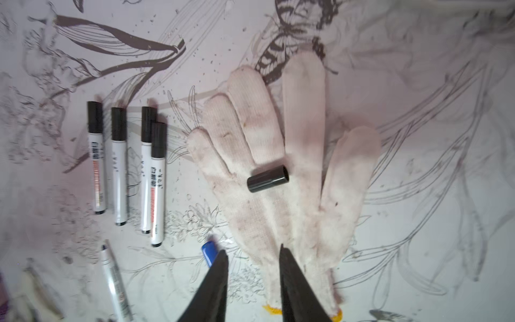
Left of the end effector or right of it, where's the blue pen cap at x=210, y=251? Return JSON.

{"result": "left"}

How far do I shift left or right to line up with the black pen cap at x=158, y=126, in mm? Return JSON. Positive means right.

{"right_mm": -99}

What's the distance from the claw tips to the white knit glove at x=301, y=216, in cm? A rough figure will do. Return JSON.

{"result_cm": 7}

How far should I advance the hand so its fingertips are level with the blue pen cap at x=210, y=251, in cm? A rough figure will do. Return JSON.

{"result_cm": 7}

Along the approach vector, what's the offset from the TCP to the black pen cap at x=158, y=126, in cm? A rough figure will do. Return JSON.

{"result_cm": 12}

